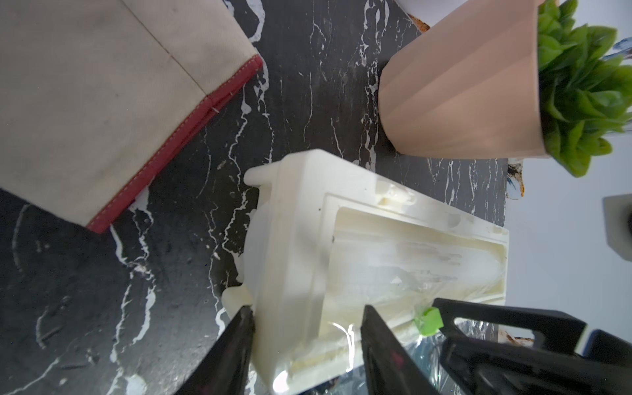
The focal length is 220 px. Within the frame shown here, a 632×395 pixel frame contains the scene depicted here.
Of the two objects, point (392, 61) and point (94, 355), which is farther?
point (392, 61)

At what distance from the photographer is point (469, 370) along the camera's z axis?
0.306 feet

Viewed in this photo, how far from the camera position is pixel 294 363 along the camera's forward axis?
3.35 inches

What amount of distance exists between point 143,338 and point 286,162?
0.120 metres

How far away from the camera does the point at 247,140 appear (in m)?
0.151

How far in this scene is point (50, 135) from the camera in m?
0.092

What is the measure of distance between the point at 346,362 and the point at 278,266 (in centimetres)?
6.6

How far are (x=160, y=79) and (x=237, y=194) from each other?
71mm

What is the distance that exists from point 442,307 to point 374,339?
0.095 metres

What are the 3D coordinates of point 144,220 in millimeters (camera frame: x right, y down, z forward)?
(-88, 13, 118)

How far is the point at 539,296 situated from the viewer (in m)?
0.536

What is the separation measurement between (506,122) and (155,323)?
250 millimetres

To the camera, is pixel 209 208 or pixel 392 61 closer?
pixel 209 208

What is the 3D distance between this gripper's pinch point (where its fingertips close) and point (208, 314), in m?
0.079

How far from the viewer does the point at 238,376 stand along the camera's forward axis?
0.068 meters

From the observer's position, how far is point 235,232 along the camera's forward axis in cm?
14.7

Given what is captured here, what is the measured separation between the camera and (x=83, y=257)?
0.104 metres

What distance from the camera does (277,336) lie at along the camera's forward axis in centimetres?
8.0

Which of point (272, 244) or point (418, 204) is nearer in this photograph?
point (272, 244)

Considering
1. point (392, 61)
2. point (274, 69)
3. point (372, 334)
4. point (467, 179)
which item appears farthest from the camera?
point (467, 179)

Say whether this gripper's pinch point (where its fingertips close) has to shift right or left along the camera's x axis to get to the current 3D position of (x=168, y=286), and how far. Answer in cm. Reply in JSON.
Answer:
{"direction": "left", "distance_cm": 8.0}

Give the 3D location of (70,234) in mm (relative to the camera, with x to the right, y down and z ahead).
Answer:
(-110, 18, 101)

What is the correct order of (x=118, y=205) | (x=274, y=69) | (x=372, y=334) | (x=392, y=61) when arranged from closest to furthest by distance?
1. (x=372, y=334)
2. (x=118, y=205)
3. (x=274, y=69)
4. (x=392, y=61)

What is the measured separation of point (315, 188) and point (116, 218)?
0.103 meters

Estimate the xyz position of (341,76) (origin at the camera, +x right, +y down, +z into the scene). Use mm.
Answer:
(30, -100, 203)

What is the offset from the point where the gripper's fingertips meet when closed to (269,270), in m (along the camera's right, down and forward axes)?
(-0.015, -0.023, -0.011)

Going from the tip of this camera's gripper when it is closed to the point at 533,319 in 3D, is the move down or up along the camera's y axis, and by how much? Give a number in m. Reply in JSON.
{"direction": "down", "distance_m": 0.018}
